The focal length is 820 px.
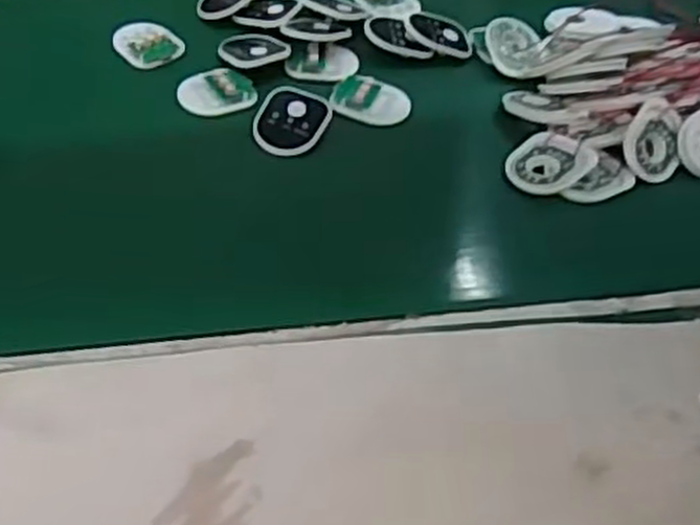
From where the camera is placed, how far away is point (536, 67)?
0.672 meters

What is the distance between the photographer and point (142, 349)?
1.470 feet

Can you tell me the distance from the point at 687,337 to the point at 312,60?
1.066ft

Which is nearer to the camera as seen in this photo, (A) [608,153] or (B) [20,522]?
(B) [20,522]

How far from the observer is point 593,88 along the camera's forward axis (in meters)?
0.649

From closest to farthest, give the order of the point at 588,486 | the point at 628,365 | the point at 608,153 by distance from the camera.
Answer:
the point at 588,486
the point at 628,365
the point at 608,153

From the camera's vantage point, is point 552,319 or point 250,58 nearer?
point 552,319

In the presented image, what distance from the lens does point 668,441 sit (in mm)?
466

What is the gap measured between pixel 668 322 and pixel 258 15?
1.273 feet

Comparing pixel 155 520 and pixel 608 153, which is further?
pixel 608 153

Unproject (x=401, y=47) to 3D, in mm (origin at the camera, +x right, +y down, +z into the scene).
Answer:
(40, -176, 679)

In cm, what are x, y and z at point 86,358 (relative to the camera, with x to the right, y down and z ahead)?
(-14.4, 5.3, 43.6)

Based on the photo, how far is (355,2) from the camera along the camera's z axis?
2.328ft

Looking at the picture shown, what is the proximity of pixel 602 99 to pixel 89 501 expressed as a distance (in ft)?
1.510

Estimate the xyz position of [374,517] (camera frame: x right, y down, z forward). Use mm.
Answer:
(9, 121, 414)

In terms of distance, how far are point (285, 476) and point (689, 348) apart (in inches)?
9.63

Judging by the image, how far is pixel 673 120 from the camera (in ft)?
2.048

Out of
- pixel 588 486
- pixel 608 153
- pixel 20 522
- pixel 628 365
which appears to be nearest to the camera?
pixel 20 522

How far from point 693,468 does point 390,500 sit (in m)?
0.151

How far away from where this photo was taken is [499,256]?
615 mm

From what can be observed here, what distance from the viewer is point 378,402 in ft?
1.488

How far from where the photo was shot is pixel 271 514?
0.404 m

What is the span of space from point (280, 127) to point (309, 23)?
0.444ft
